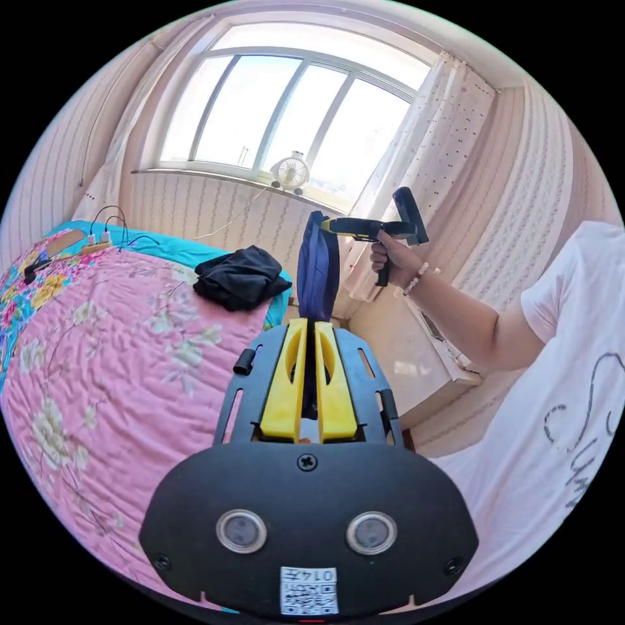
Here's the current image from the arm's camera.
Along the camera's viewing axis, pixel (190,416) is 10.9 inches out.
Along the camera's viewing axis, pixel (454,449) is 25.9 inches out.
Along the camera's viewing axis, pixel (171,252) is 25.0 inches out.
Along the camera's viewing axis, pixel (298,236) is 50.1 inches out.
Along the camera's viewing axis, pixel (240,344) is 18.2 inches out.
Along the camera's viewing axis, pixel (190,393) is 12.3 inches out.
